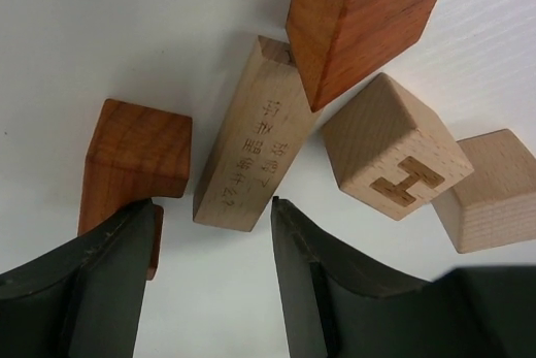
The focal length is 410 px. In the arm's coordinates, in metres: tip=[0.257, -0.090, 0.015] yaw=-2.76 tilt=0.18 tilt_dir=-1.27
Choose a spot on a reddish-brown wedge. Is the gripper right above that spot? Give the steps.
Reddish-brown wedge: pixel (364, 0)
Spot straight below the gripper: (210, 201)
Gap right in the image ~ 0.033 m
Gap up in the image ~ 0.083 m
Image right, in the arm's axes = (cos(yaw), sin(yaw)) = (cos(-2.76), sin(-2.76)) = (-0.928, -0.372)
Image up, in the arm's axes = (-sin(yaw), cos(yaw)) = (0.372, -0.928)
Move = gap right * image right + gap up * image up = 0.033 * (-0.928, -0.372) + 0.083 * (0.372, -0.928) = (0.000, -0.089) m
New position = tip + move = (0.257, -0.090) + (0.000, -0.089) = (0.257, -0.179) m
Distance to move = sqrt(0.000**2 + (-0.089)**2) = 0.089 m
Lined up (within 0.02 m)? 0.089 >= 0.02, so no
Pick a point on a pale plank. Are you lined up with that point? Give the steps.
Pale plank: pixel (252, 151)
Spot straight below the gripper: (210, 201)
Gap right in the image ~ 0.014 m
Gap up in the image ~ 0.024 m
Image right, in the arm's axes = (cos(yaw), sin(yaw)) = (cos(-2.76), sin(-2.76)) = (-0.928, -0.372)
Image up, in the arm's axes = (-sin(yaw), cos(yaw)) = (0.372, -0.928)
Move = gap right * image right + gap up * image up = 0.014 * (-0.928, -0.372) + 0.024 * (0.372, -0.928) = (-0.004, -0.027) m
New position = tip + move = (0.257, -0.090) + (-0.004, -0.027) = (0.253, -0.117) m
Distance to move = sqrt((-0.004)**2 + (-0.027)**2) = 0.027 m
Lined up (within 0.02 m)? 0.027 >= 0.02, so no
